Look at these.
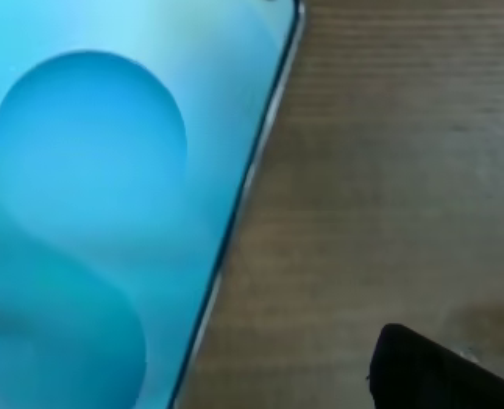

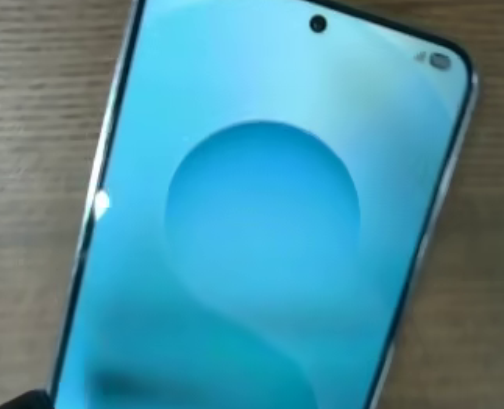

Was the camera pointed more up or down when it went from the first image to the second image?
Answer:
Up
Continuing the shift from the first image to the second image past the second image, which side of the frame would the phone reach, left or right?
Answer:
Right
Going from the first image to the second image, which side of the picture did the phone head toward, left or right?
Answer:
Right
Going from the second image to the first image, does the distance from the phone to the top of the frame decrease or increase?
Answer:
Decrease
